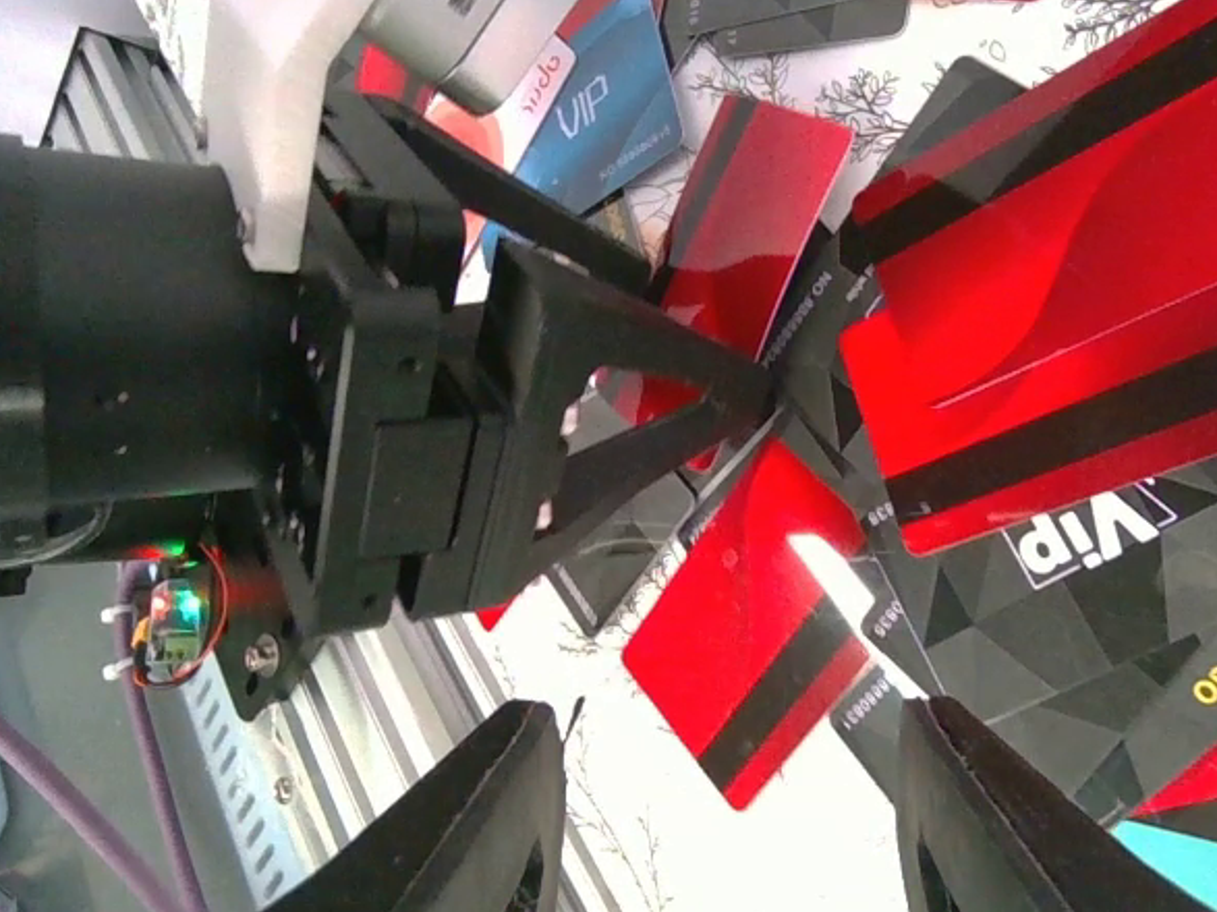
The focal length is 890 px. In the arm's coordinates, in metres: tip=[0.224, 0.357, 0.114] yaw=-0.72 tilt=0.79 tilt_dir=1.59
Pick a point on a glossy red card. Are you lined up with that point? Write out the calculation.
Glossy red card: at (1155, 173)
Where the gripper would land if lowered vertically: (1036, 641)
Offset right in the picture ≈ 0.028 m
Offset up in the picture ≈ 0.090 m
Picture right, in the arm's axes = (cos(yaw), sin(yaw)) = (cos(-0.72), sin(-0.72)) = (0.752, -0.659)
Picture up, in the arm's axes = (-sin(yaw), cos(yaw)) = (0.659, 0.752)
Move = offset right * picture right + offset up * picture up = 0.028 * (0.752, -0.659) + 0.090 * (0.659, 0.752) = (0.080, 0.049) m
New position = tip + move = (0.224, 0.357) + (0.080, 0.049) = (0.304, 0.406) m
Distance to move = sqrt(0.080^2 + 0.049^2) = 0.094 m
Lined up (within 0.02 m)? 0.094 >= 0.02, so no
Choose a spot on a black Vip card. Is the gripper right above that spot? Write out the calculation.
Black Vip card: at (869, 17)
Where the gripper would land if lowered vertically: (1036, 641)
Offset right in the picture ≈ -0.030 m
Offset up in the picture ≈ 0.142 m
Picture right, in the arm's axes = (cos(yaw), sin(yaw)) = (cos(-0.72), sin(-0.72)) = (0.752, -0.659)
Picture up, in the arm's axes = (-sin(yaw), cos(yaw)) = (0.659, 0.752)
Move = offset right * picture right + offset up * picture up = -0.030 * (0.752, -0.659) + 0.142 * (0.659, 0.752) = (0.071, 0.127) m
New position = tip + move = (0.224, 0.357) + (0.071, 0.127) = (0.295, 0.484) m
Distance to move = sqrt(0.071^2 + 0.127^2) = 0.145 m
Lined up (within 0.02 m)? 0.145 >= 0.02, so no
